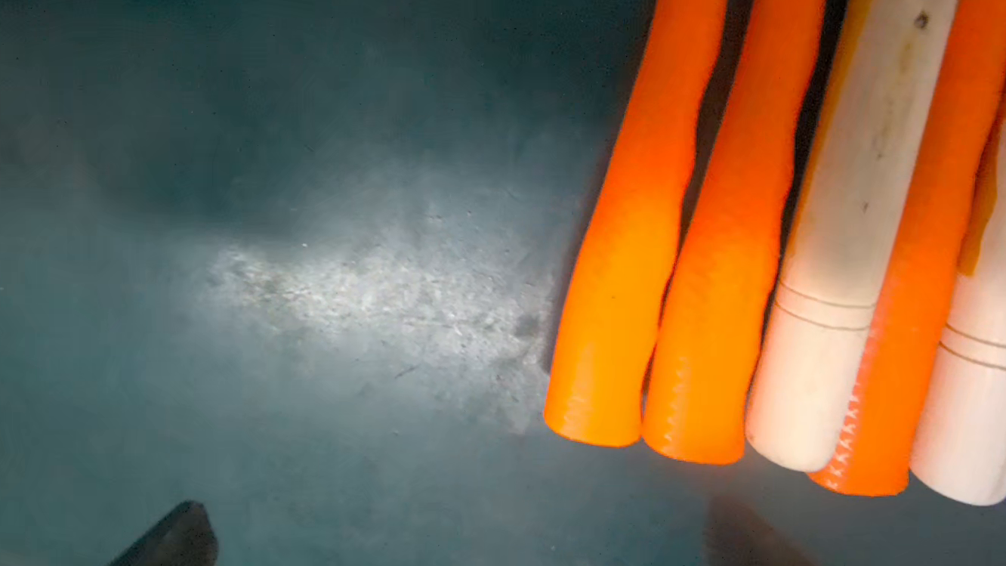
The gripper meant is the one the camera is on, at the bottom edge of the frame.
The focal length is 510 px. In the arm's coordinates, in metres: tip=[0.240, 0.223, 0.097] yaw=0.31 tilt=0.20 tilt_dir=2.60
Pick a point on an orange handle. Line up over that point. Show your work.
Orange handle: pixel (629, 245)
Spot straight below the gripper: (474, 326)
Error right in the picture ~ 0.044 m
Error up in the picture ~ 0.034 m
Picture right, in the arm's axes = (cos(yaw), sin(yaw)) = (cos(0.31), sin(0.31)) = (0.952, 0.305)
Picture up, in the arm's axes = (-sin(yaw), cos(yaw)) = (-0.305, 0.952)
Move = error right * picture right + error up * picture up = 0.044 * (0.952, 0.305) + 0.034 * (-0.305, 0.952) = (0.032, 0.046) m
Target = tip + move = (0.240, 0.223) + (0.032, 0.046) = (0.272, 0.269) m
Distance to move = sqrt(0.032**2 + 0.046**2) = 0.056 m
Lined up to begin with (within 0.02 m)? 0.056 >= 0.02, so no
